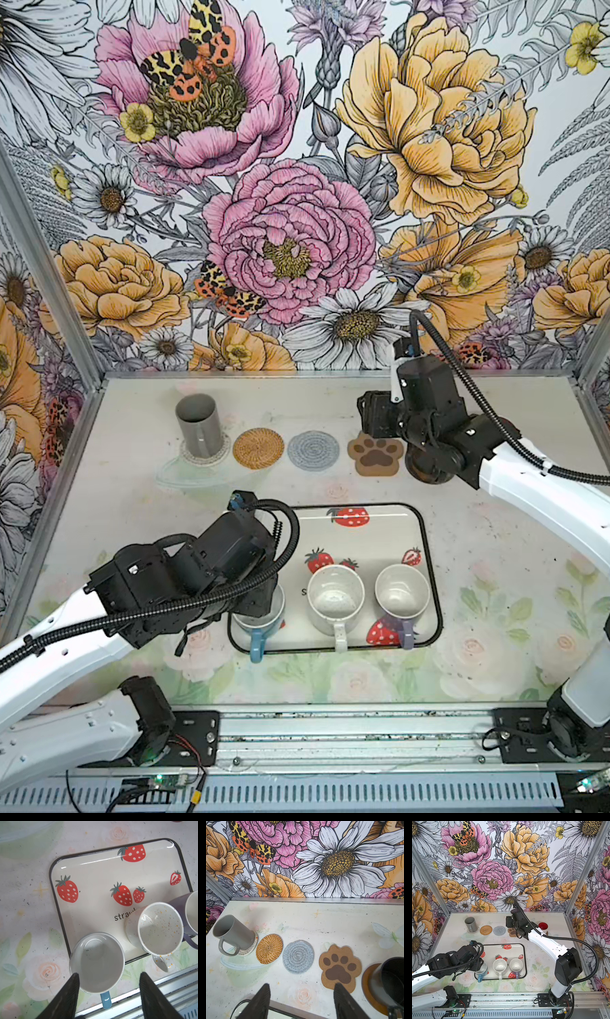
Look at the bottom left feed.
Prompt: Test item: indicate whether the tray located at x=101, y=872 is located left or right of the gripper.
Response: left

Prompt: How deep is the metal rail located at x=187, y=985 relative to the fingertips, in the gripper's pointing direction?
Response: 5.1 in

